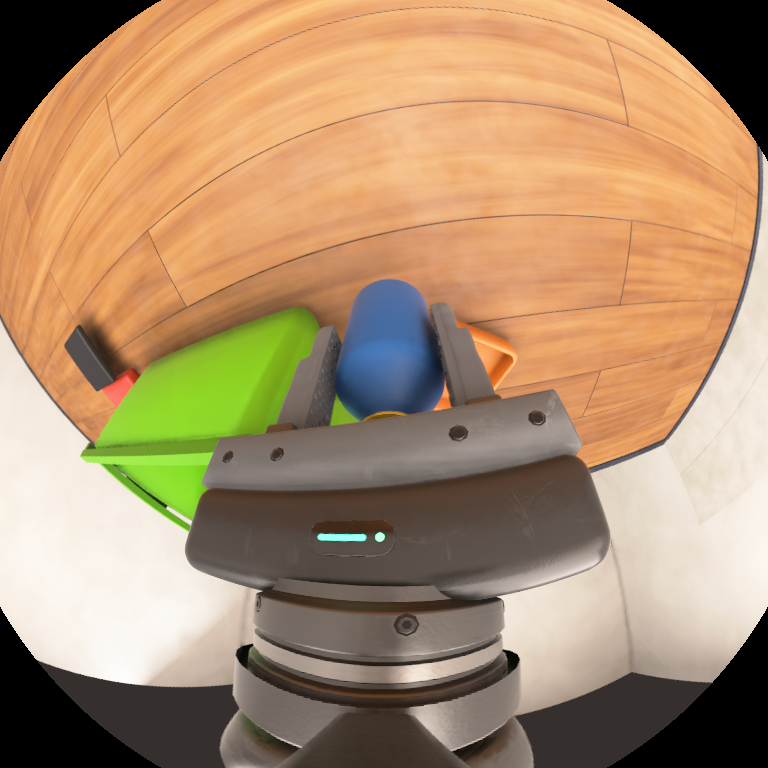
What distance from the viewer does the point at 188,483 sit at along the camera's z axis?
0.38m

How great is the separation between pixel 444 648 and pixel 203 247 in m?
0.35

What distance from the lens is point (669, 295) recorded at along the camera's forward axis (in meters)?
0.22

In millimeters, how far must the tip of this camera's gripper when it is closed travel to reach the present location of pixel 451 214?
154

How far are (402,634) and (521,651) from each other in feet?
8.19

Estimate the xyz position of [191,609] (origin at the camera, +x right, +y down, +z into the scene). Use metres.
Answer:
(-1.567, 1.835, 1.205)

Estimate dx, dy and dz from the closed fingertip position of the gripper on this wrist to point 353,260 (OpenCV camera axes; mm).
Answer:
(-31, -91, 96)

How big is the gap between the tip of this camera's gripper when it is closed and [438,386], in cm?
5.0

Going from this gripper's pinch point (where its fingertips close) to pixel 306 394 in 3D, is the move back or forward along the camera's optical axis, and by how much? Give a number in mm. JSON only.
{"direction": "back", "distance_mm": 42}

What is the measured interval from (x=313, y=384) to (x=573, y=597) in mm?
2592

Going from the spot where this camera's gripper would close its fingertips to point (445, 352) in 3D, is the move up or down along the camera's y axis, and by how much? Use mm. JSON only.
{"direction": "down", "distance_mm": 19}

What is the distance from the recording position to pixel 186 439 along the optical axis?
0.523 feet

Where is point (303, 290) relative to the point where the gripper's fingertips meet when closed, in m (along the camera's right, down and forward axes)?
(-0.088, -0.069, 0.118)

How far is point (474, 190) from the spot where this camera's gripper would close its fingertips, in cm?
17.4

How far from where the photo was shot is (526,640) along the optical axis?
45.57 inches

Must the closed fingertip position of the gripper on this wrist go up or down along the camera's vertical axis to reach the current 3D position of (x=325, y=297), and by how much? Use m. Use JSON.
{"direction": "up", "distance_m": 0.062}

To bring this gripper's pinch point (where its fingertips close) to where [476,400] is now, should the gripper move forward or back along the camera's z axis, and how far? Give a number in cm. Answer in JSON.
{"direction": "back", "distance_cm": 6.9}

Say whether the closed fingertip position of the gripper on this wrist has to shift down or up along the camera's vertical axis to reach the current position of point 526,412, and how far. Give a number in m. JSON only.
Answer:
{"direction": "down", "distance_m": 0.039}

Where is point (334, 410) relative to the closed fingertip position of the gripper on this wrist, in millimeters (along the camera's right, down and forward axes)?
(-57, 62, 149)

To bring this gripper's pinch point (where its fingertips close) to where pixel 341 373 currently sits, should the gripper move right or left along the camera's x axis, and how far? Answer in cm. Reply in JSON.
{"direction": "left", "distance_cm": 2.0}
